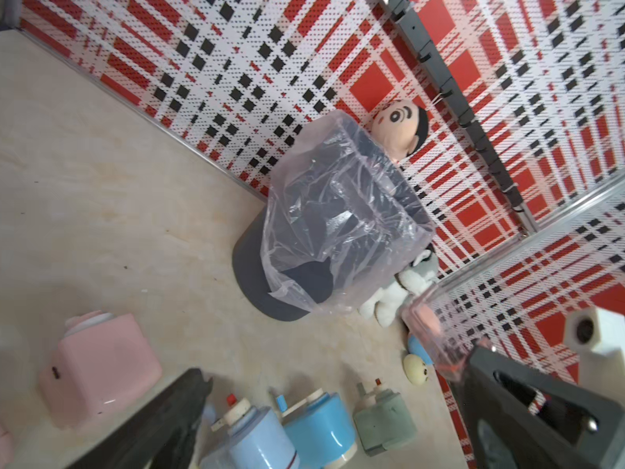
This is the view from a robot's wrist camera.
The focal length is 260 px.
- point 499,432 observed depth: 7.0 centimetres
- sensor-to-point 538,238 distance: 78.8 centimetres
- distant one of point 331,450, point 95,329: Point 331,450
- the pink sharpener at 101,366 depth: 21.9 centimetres
